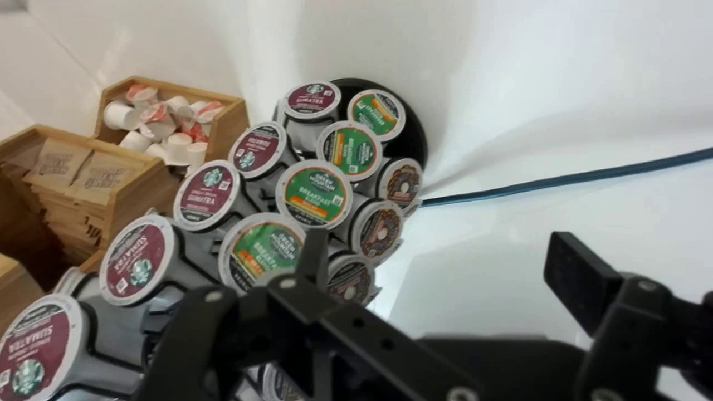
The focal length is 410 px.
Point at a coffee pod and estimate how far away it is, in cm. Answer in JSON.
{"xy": [313, 190], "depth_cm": 25.3}
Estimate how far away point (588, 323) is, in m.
0.13
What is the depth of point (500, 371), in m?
0.09
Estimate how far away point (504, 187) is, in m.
0.39
